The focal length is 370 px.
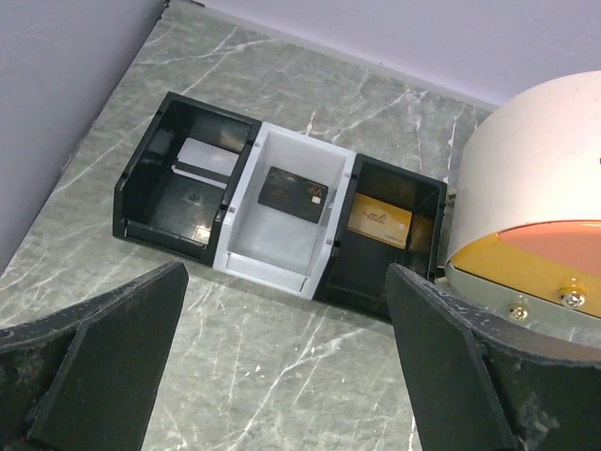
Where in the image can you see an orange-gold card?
(378, 222)

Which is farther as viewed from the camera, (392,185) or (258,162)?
(392,185)

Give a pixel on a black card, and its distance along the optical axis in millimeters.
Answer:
[293,194], 506 millimeters

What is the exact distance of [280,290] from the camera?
458mm

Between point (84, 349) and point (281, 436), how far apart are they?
1.247 feet

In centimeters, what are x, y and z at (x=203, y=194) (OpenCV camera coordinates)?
(-12.7, -4.4, 48.8)

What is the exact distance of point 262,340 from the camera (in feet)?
1.422

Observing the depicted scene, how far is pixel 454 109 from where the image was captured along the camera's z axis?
0.607 meters

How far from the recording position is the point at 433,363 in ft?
0.323

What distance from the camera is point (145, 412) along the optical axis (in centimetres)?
11.1

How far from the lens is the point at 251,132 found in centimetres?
44.8

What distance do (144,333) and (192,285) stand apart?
13.65 inches

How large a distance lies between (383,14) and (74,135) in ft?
1.557

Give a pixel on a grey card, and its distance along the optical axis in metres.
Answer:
(204, 160), 0.506 metres

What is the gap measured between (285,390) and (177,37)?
543mm

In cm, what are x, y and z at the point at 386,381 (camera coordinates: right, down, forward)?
(10.4, 18.3, 43.7)

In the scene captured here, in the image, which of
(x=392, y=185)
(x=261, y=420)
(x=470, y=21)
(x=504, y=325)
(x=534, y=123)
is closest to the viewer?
(x=504, y=325)

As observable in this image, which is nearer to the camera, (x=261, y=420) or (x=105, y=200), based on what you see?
(x=261, y=420)

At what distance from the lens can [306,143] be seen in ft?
1.498

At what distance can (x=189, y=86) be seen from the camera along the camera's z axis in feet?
1.795
